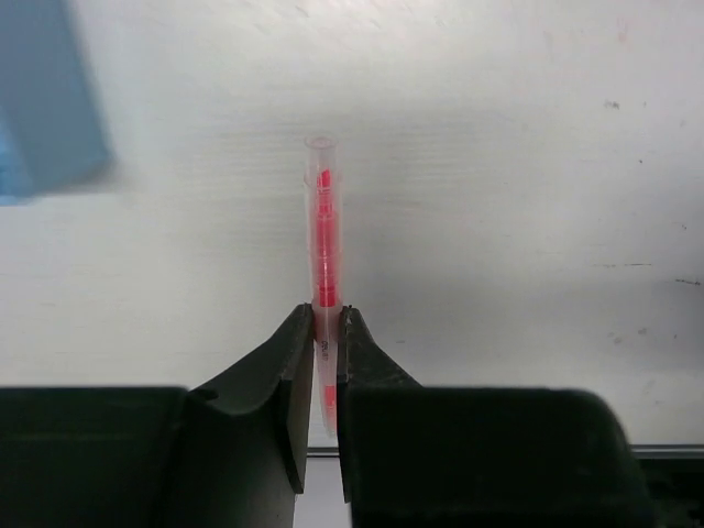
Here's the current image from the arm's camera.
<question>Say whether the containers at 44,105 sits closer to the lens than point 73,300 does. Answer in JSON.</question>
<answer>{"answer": true}</answer>
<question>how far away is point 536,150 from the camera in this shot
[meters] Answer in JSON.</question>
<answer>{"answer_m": 0.218}</answer>
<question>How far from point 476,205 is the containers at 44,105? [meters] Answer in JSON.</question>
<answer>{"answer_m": 0.214}</answer>
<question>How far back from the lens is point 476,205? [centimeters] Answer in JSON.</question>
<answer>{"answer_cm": 23.3}</answer>
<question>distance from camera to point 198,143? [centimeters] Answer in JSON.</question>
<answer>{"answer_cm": 22.1}</answer>
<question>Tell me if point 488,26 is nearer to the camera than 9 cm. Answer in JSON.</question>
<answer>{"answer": false}</answer>
